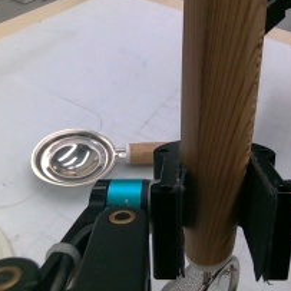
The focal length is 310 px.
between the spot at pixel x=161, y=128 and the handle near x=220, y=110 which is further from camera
the spot at pixel x=161, y=128

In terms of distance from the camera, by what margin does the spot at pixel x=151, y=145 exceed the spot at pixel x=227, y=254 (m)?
~0.187 m

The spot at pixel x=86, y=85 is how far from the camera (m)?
~0.388 m

